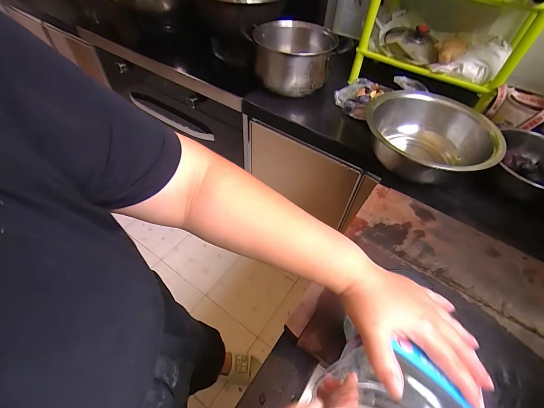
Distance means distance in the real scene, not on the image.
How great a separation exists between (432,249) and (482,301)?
109mm

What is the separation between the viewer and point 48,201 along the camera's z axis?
0.593ft

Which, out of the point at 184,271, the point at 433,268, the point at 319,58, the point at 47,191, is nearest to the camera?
the point at 47,191

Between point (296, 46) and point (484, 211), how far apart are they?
807 mm

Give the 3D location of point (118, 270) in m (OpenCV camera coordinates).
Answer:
(-0.120, 0.052, 0.217)

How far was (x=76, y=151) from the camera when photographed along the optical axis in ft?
0.677

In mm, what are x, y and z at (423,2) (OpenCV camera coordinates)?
(480, -639, 876)

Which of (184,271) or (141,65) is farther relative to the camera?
(184,271)

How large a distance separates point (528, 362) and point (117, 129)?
61.4 cm

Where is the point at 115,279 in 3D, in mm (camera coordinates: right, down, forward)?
(-120, 58, 211)

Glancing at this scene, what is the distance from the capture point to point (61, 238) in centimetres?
18.3

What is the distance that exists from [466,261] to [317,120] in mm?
600

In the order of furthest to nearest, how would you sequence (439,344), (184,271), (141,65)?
(184,271)
(141,65)
(439,344)

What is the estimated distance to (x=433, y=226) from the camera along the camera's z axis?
0.552 meters

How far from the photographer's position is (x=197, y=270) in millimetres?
1352

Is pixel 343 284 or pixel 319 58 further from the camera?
pixel 319 58

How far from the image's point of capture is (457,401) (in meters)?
0.232

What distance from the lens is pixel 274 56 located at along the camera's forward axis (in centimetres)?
77.1

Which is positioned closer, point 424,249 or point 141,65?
point 424,249

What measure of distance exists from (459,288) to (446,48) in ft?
2.276

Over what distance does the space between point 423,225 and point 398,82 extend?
460 millimetres

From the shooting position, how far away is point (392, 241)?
0.525 meters

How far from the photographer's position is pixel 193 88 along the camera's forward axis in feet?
3.228
